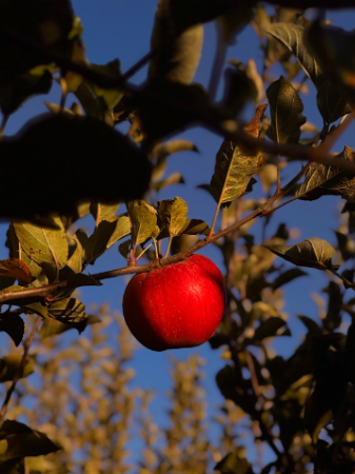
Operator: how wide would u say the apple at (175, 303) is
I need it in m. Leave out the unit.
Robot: 0.08
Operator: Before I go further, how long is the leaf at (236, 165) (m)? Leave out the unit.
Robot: 0.07
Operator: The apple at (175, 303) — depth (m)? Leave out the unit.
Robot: 0.52
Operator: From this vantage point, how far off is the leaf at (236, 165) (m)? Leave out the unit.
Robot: 0.47
